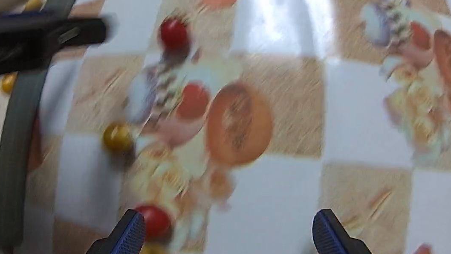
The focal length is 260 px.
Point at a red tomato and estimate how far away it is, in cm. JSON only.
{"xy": [157, 222], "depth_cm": 14.2}
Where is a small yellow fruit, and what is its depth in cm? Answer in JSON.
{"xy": [117, 137], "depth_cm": 15.3}
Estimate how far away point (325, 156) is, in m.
0.147
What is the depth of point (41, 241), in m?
0.170
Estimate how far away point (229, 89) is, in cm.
16.3
